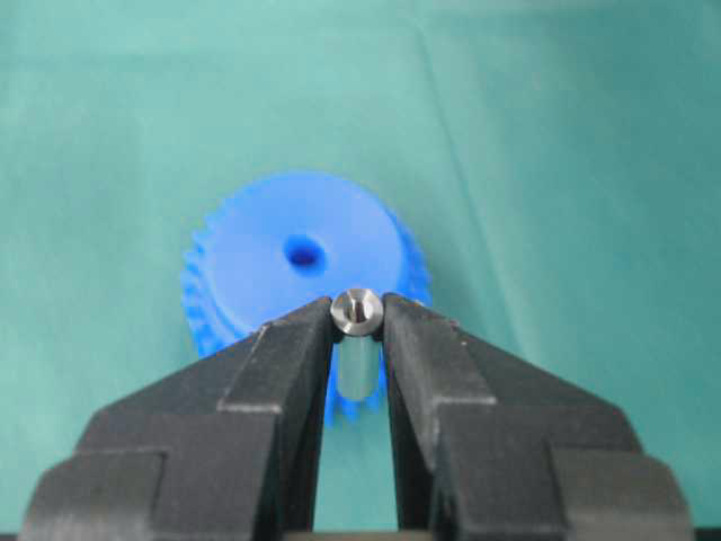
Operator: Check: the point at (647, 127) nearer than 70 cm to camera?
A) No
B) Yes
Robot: B) Yes
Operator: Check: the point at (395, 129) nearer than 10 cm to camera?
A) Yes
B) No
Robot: B) No
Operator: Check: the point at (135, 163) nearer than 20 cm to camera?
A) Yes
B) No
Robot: B) No
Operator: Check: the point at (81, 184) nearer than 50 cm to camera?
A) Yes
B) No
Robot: A) Yes
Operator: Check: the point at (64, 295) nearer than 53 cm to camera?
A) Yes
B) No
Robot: A) Yes
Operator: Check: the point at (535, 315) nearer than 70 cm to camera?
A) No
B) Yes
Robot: B) Yes
